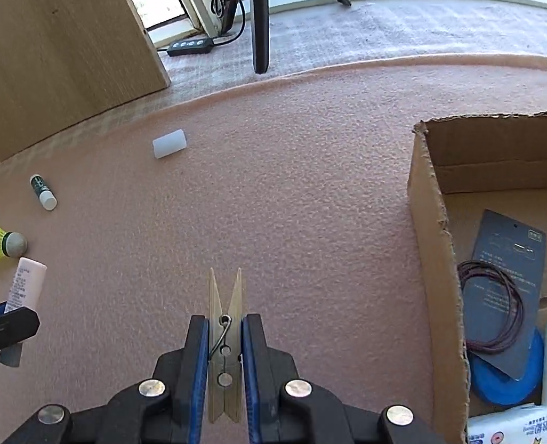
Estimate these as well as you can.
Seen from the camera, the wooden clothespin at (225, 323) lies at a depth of 0.11 m.
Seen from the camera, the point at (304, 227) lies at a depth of 0.21 m.
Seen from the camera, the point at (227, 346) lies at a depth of 0.11 m.
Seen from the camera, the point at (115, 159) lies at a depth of 0.30 m.
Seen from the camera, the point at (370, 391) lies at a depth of 0.15 m.
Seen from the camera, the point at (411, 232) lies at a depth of 0.20 m.
